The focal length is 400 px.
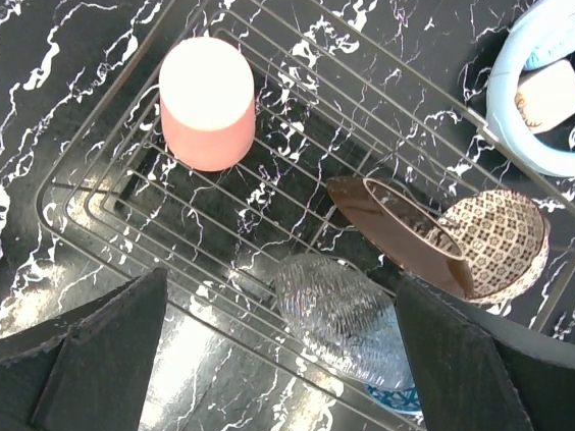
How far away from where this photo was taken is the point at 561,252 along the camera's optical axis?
485 millimetres

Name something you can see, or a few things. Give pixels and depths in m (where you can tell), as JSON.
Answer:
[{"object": "reddish-brown plate", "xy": [396, 235], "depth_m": 0.298}, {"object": "salmon-pink cup", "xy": [208, 102], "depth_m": 0.258}, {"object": "silvery wire dish rack", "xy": [106, 217]}, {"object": "beige patterned bowl", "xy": [498, 239], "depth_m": 0.407}, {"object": "ribbed clear glass dish", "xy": [345, 321]}, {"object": "blue patterned bowl", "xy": [401, 399], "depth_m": 0.331}]

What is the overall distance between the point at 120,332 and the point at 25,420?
0.128 feet

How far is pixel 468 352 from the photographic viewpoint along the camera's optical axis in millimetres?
88

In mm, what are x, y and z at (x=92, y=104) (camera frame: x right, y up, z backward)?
(-191, 108, -389)

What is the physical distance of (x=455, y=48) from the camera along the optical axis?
0.46m

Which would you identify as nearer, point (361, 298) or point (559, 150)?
point (361, 298)

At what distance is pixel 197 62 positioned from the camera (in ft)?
0.84

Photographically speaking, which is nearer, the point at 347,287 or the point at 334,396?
the point at 347,287

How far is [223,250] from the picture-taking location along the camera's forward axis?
0.41m

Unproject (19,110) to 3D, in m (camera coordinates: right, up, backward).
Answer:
(-0.255, 0.100, -0.377)

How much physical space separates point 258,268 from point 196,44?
9.16 inches

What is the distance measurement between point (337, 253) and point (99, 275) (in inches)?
9.67

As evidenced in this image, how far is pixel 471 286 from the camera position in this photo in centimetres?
32.7

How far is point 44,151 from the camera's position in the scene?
0.38 m

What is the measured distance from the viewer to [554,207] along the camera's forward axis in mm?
483

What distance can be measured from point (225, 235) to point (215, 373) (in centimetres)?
14.4

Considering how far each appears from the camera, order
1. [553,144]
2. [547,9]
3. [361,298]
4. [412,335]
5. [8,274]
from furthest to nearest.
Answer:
[553,144] > [547,9] > [8,274] > [361,298] > [412,335]
